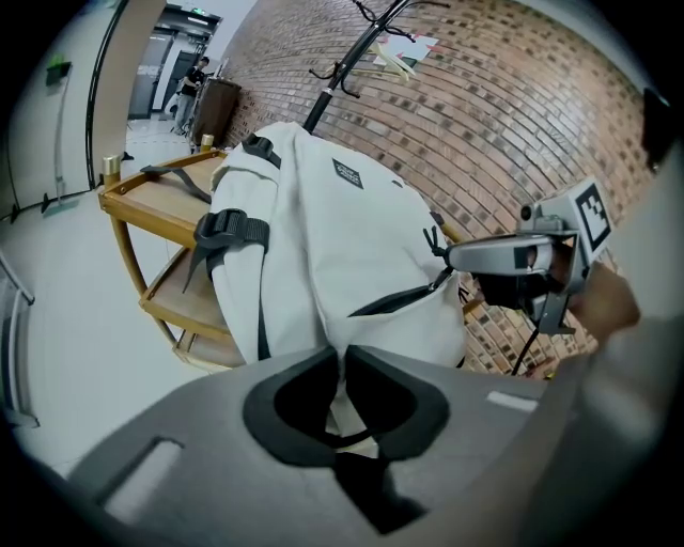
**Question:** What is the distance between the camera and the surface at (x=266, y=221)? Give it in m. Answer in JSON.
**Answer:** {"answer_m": 0.123}

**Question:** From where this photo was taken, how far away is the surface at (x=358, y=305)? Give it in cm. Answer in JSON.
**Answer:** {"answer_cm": 12.3}

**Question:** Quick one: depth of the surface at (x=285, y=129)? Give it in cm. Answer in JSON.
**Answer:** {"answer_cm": 20.2}

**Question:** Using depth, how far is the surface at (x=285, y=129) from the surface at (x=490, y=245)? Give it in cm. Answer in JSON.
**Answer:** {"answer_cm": 31.5}

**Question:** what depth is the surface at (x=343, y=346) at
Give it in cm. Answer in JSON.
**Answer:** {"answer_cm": 10.5}

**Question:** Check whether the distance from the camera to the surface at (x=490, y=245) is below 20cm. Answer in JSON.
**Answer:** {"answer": true}

